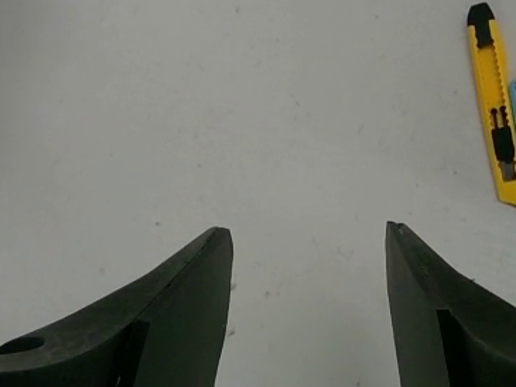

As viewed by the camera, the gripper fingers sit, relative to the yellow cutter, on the left.
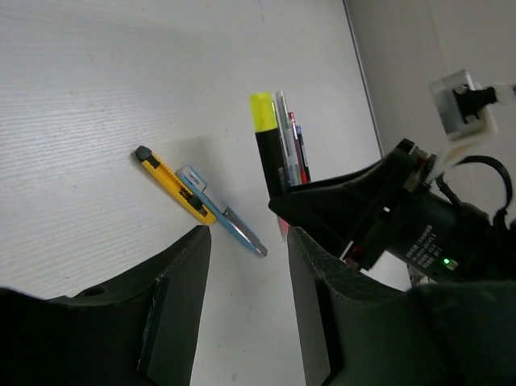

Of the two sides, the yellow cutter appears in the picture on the left.
